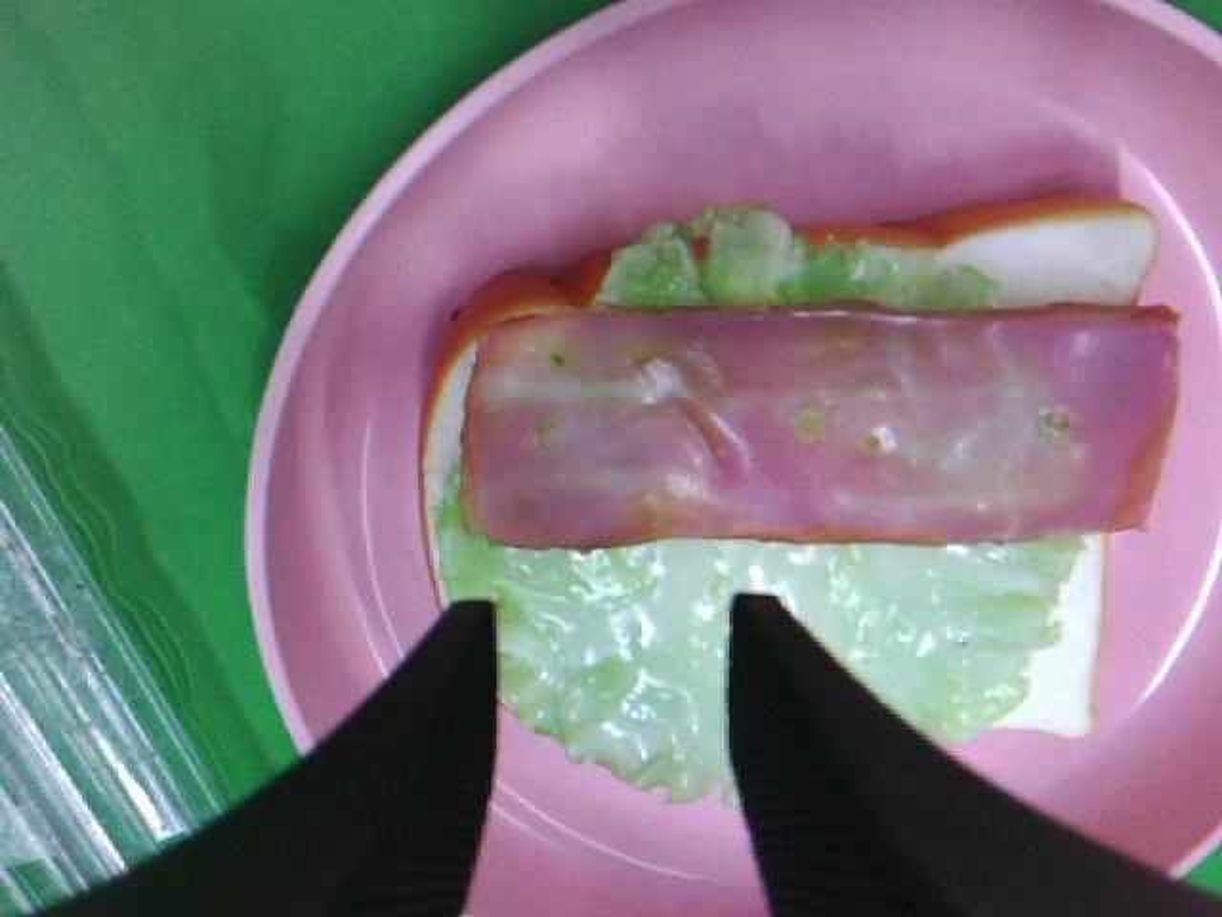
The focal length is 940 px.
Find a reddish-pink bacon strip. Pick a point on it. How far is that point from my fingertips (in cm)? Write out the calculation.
Where the fingertips would meet: at (606, 664), depth ≈ 12.1 cm
Reddish-pink bacon strip: at (846, 421), depth ≈ 15.9 cm
Forward = object depth - fingertip depth = 15.9 - 12.1 = 3.8 cm
Right of the fingertips ≈ 4.0 cm
Down from the fingertips ≈ -3.1 cm
Distance = √(forward² + right² + down²) = √(3.8² + 4.0² + (-3.1)²) = 6.3 cm
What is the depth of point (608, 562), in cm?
17.4
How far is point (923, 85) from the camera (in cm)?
16.1
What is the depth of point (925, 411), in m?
0.159
